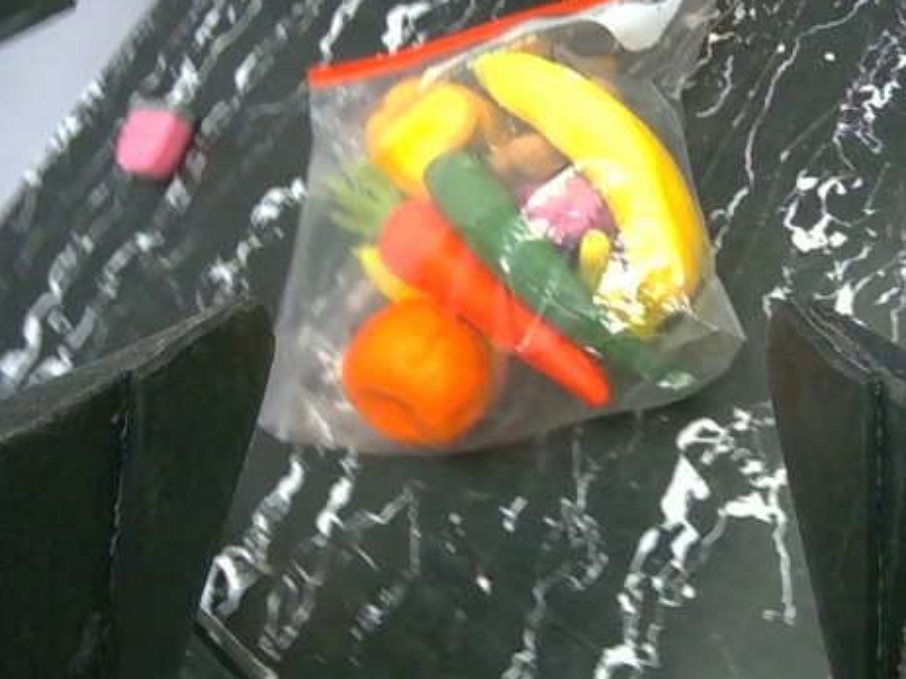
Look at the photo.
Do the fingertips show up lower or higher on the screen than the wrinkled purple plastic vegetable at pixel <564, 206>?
The fingertips are lower in the image.
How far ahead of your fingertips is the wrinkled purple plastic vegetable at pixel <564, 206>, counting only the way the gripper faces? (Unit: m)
Around 0.16 metres to go.
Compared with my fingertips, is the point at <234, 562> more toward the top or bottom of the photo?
The point at <234, 562> is closer to the bottom edge than the fingertips.
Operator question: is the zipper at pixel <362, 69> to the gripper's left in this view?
Yes
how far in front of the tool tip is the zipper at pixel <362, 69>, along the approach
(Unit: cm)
Roughly 31 centimetres ahead of the tips.
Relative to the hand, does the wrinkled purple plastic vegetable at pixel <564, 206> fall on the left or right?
The answer is right.
